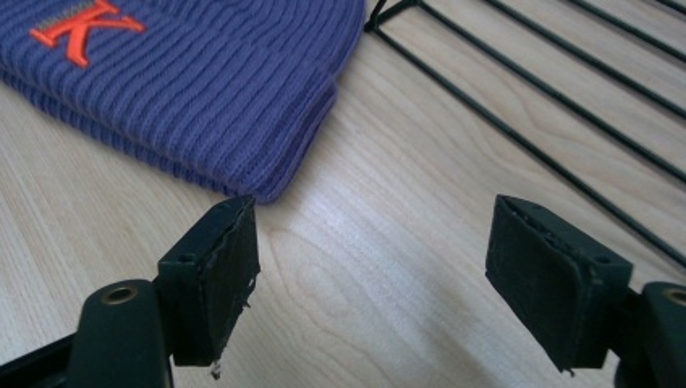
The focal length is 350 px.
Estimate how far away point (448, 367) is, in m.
0.119
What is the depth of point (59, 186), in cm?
15.7
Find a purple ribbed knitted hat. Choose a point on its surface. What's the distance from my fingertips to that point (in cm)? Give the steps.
Where the fingertips would meet: at (370, 214), depth ~ 11.2 cm
Purple ribbed knitted hat: at (191, 81), depth ~ 15.4 cm
Forward = object depth - fingertip depth = 15.4 - 11.2 = 4.2 cm
Right of the fingertips ~ -7.5 cm
Down from the fingertips ~ -5.6 cm
Distance = sqrt(forward**2 + right**2 + down**2) = sqrt(4.2**2 + (-7.5)**2 + (-5.6)**2) = 10.3 cm
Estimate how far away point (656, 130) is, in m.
0.156
